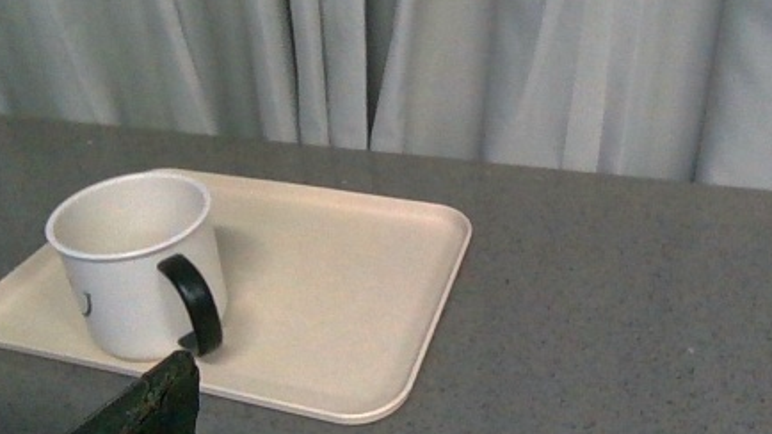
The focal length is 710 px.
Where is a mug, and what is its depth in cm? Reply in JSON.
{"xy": [162, 253], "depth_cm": 39.4}
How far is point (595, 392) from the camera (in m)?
0.413
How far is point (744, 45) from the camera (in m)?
0.536
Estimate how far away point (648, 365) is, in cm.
43.1
